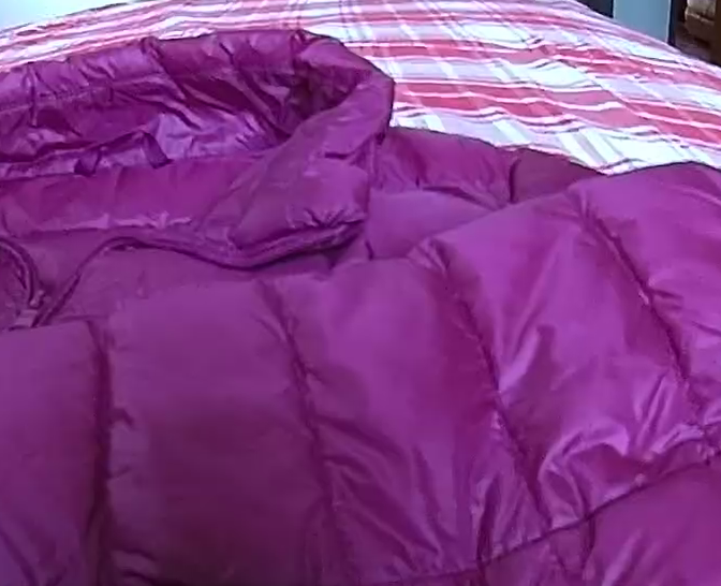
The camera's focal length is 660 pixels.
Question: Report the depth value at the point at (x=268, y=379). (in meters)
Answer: Roughly 0.132 m from the viewpoint.

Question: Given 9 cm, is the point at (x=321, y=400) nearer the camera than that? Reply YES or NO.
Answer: NO.

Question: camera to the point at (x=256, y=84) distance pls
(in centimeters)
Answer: Depth: 24.7 cm.

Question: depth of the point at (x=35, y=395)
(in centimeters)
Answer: About 12.6 cm.

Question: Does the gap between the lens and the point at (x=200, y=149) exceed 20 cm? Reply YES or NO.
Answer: YES.

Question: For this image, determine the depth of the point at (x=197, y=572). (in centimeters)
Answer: Approximately 10.3 cm.

